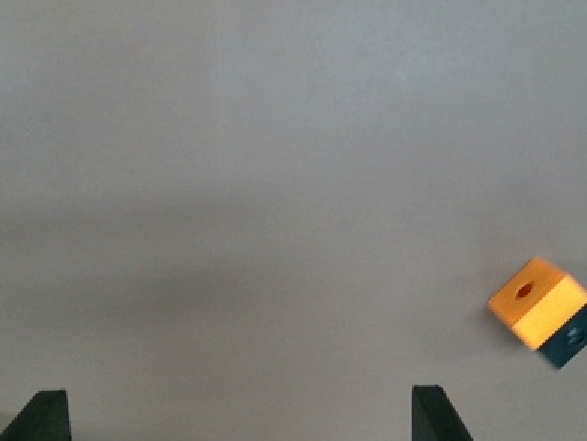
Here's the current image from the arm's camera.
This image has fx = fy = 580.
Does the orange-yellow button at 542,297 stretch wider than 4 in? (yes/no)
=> no
